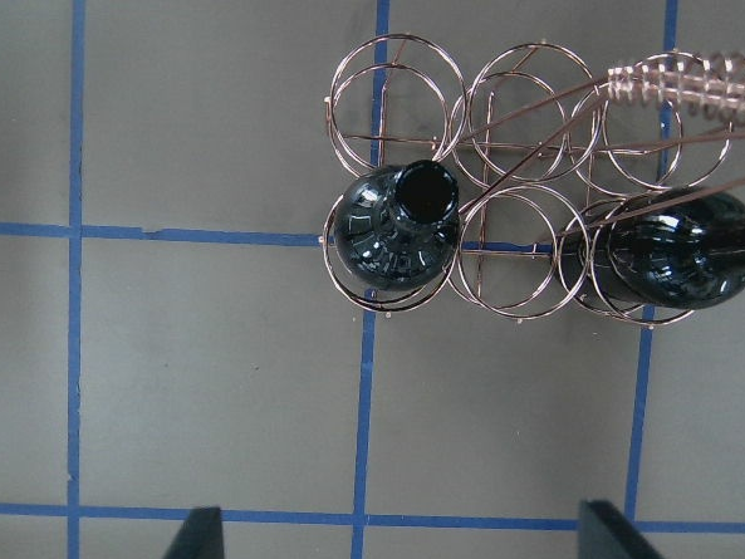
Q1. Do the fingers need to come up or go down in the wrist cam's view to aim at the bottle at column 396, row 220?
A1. up

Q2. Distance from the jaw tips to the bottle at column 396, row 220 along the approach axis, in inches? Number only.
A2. 3.4

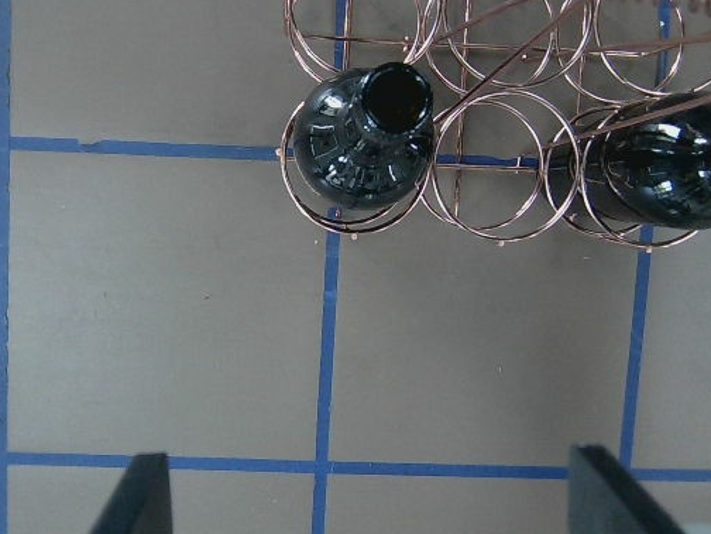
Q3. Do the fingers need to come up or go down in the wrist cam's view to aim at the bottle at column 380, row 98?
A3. up

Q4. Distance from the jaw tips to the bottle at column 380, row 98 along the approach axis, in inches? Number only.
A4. 3.1

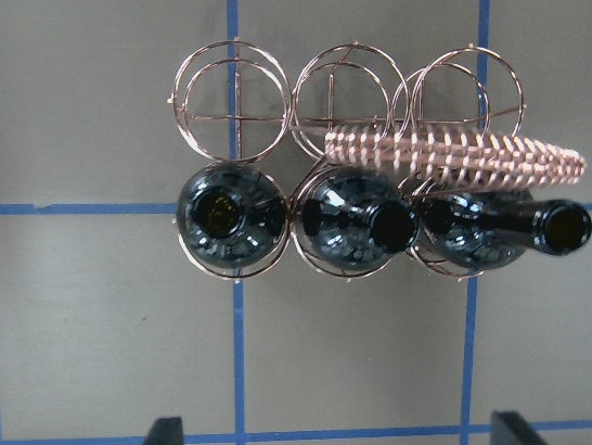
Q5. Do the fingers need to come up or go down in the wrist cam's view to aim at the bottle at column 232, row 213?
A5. up

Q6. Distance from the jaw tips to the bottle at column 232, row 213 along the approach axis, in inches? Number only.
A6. 3.2

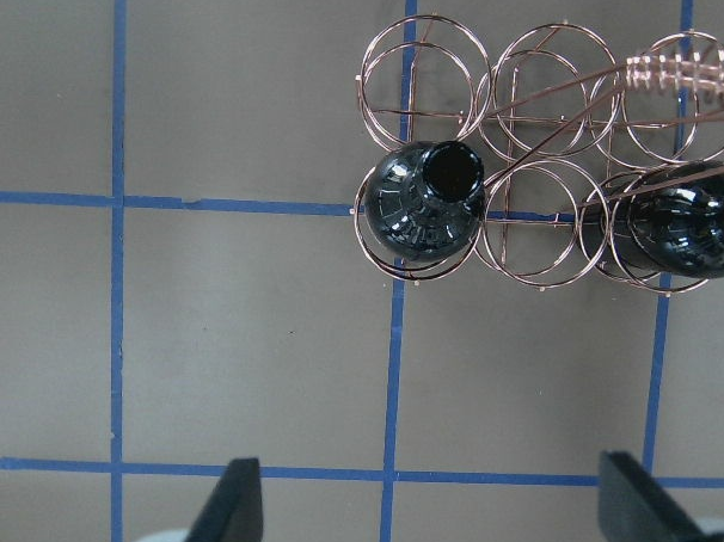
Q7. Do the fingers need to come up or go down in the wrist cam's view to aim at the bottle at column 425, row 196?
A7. up

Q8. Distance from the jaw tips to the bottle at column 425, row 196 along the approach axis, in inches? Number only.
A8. 3.1

